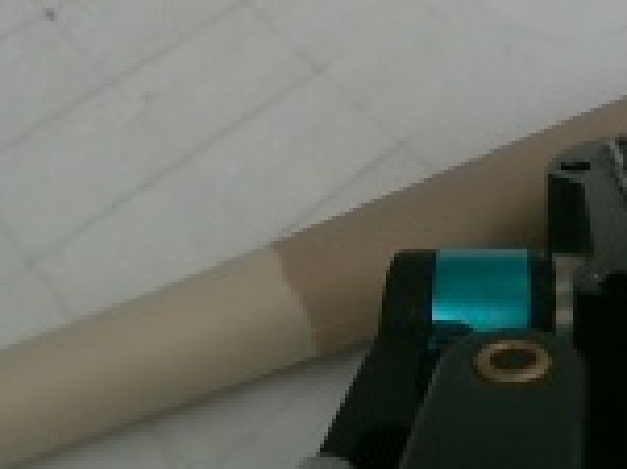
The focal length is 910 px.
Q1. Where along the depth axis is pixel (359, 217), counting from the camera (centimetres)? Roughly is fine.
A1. 10 centimetres

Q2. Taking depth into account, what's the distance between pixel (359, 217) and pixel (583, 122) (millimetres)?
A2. 27 millimetres

